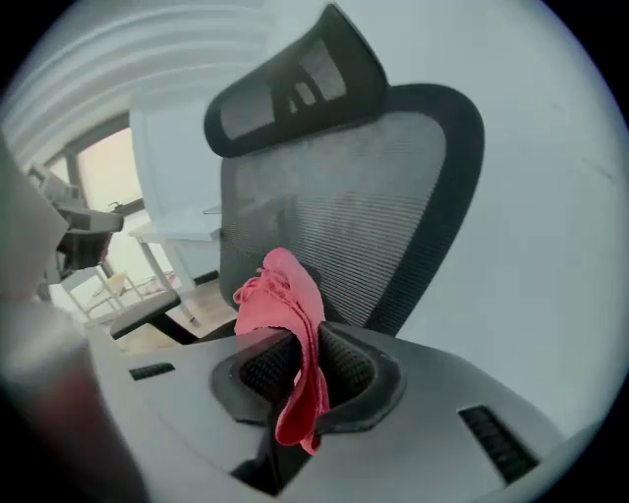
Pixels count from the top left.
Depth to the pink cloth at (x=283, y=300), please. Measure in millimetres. Roughly 109 millimetres.
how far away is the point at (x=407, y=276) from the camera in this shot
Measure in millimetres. Roughly 157 millimetres.
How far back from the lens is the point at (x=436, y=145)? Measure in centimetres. Roughly 11.3 centimetres.
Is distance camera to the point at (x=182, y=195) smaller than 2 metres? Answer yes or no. Yes.
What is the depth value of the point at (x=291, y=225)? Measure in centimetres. Roughly 24.8 centimetres.
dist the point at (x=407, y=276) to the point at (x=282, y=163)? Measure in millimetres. Roughly 251 millimetres.
